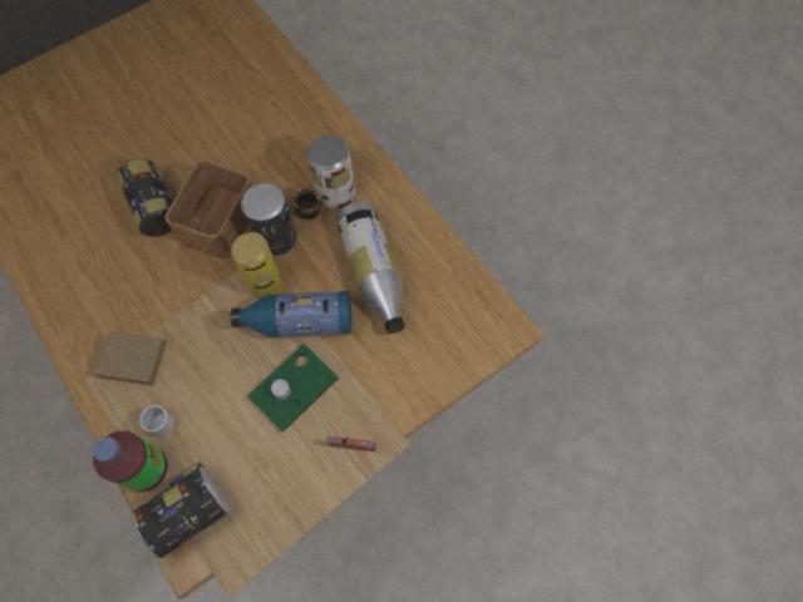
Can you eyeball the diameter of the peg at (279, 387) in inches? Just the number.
1.0

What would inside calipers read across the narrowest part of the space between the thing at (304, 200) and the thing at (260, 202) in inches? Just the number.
0.6

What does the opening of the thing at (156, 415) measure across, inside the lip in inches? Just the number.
1.4

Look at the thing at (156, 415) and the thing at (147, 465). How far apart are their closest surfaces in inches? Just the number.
0.6

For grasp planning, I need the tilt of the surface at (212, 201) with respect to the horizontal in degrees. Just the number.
1

